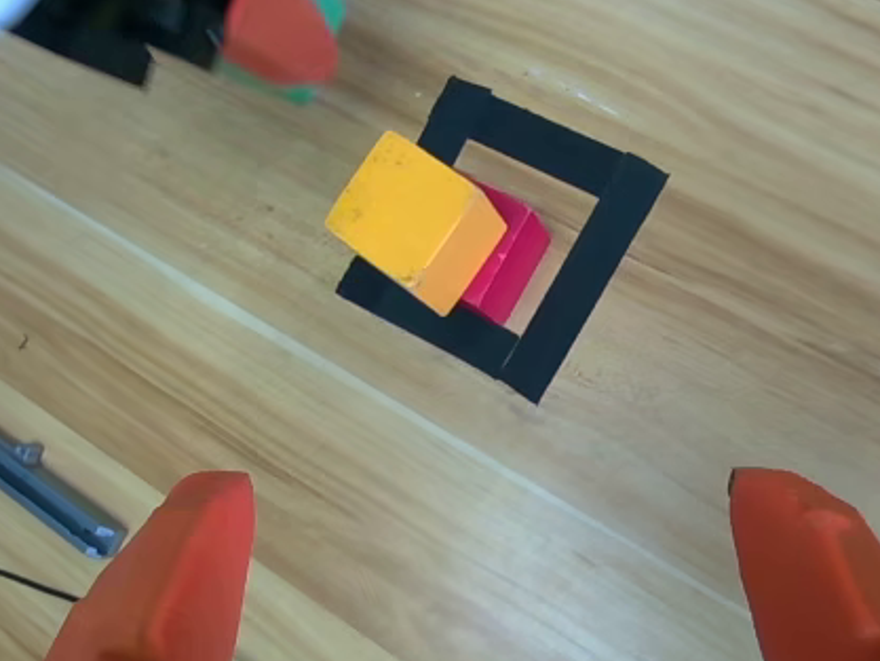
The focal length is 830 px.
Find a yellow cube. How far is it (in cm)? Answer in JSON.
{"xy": [414, 220], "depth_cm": 26.1}
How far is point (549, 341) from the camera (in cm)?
33.0
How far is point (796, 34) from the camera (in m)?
0.307
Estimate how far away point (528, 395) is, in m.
0.331
